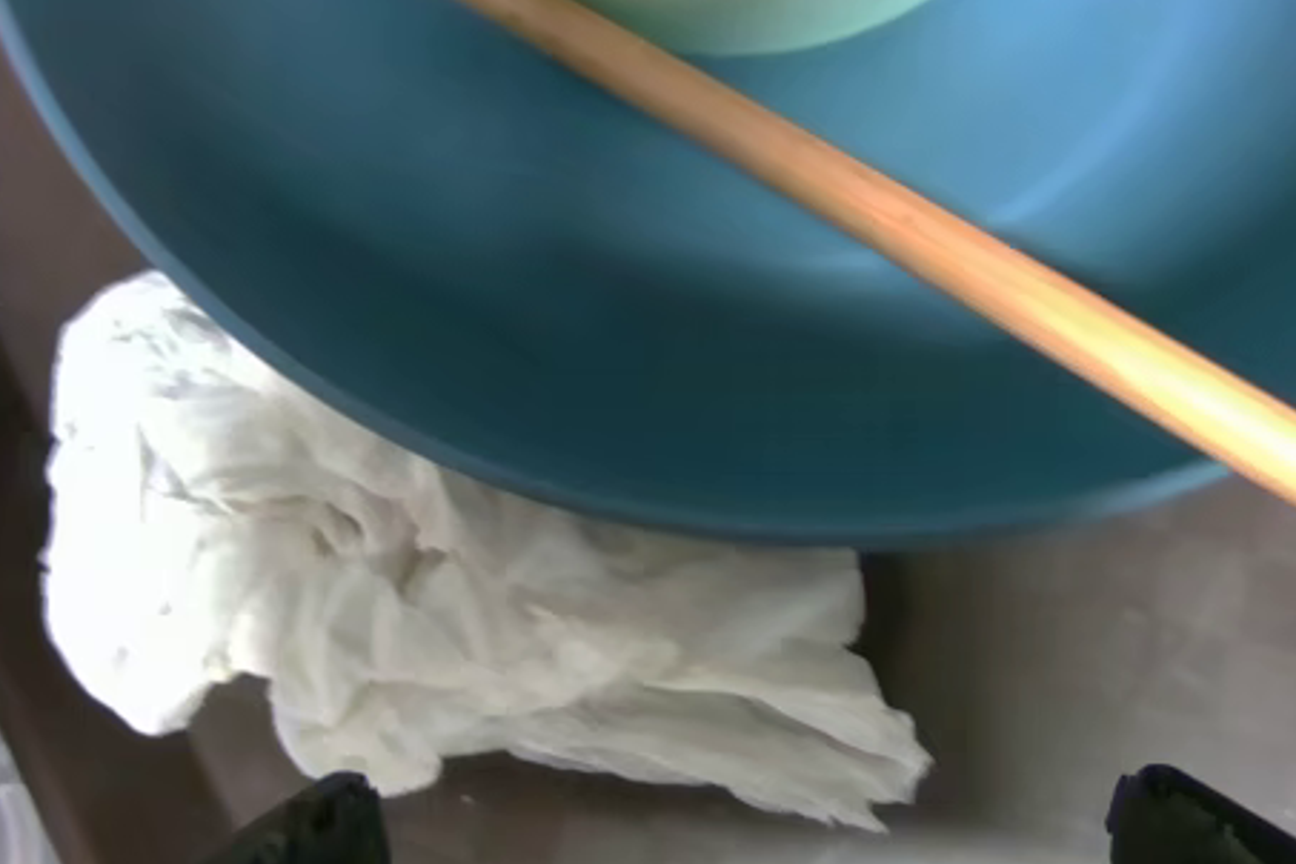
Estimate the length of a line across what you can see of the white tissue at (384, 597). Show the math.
Real size: about 12.3 cm
Edge pixels: (52, 463), (890, 801)
Apparent size = sqrt((890 - 52)^2 + (801 - 463)^2) = 904 px
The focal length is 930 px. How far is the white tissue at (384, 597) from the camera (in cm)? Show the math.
Distance from the camera = focal length * real size / apparent size = 930 * 12.3 / 904 = 12.7 cm
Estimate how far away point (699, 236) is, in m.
0.14
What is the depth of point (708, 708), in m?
0.13
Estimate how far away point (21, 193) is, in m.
0.15
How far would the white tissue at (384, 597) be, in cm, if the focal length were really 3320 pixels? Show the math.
Distance from the camera = focal length * real size / apparent size = 3320 * 12.3 / 904 = 45.2 cm
